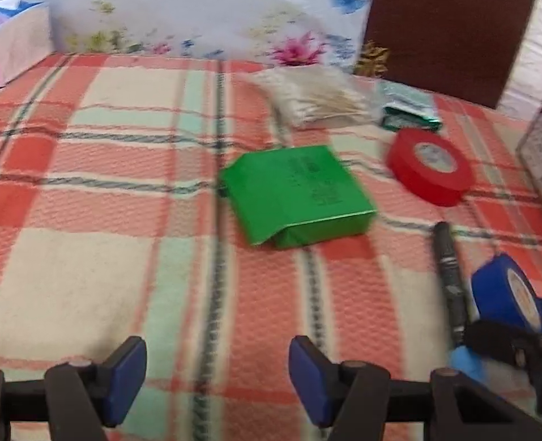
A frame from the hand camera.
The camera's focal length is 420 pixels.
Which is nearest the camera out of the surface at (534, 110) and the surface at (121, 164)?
surface at (121, 164)
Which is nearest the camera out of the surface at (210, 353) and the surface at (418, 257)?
surface at (210, 353)
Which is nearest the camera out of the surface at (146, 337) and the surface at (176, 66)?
surface at (146, 337)
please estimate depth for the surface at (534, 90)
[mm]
484
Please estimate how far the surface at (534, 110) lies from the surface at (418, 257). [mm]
432
